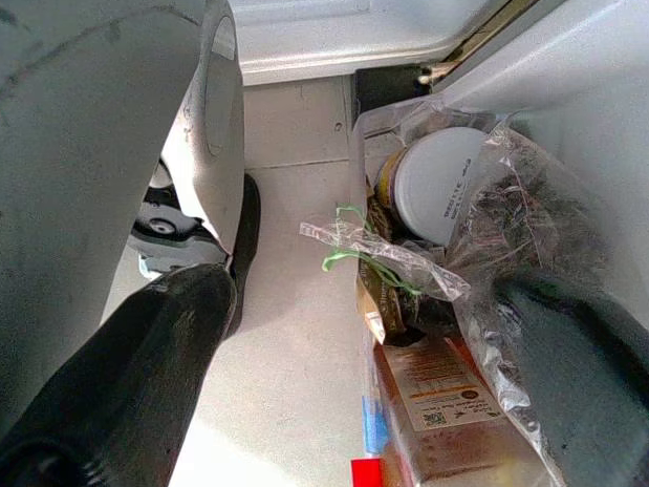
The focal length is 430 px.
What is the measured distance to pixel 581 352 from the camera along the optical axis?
0.228 ft

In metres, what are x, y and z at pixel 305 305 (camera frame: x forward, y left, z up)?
(0.590, 0.026, -0.087)

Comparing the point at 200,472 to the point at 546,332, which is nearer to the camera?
the point at 546,332

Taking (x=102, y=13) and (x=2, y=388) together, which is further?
(x=102, y=13)

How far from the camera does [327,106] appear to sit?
55.7 cm

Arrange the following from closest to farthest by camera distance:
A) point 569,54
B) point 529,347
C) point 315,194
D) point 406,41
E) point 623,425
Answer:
point 623,425 → point 529,347 → point 569,54 → point 406,41 → point 315,194

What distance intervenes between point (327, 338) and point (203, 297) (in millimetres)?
524

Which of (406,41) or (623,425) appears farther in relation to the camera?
(406,41)

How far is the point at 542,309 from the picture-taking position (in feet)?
0.26

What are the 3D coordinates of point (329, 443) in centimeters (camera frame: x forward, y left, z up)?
(59.7, -0.8, -28.5)

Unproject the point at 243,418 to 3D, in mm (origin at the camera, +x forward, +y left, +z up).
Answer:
(604, 117, -252)

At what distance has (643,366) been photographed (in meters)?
0.06

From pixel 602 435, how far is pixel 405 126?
408 millimetres

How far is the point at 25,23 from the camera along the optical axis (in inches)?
2.97

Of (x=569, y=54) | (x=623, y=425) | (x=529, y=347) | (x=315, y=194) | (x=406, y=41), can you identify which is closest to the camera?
(x=623, y=425)

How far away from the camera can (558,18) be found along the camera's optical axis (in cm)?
18.8

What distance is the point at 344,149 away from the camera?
0.57m

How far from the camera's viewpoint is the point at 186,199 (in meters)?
0.23

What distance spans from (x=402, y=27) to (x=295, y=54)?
103 mm

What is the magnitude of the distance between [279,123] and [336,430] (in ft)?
1.44

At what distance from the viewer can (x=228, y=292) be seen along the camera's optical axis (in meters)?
0.10

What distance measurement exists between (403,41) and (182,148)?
27.9 centimetres
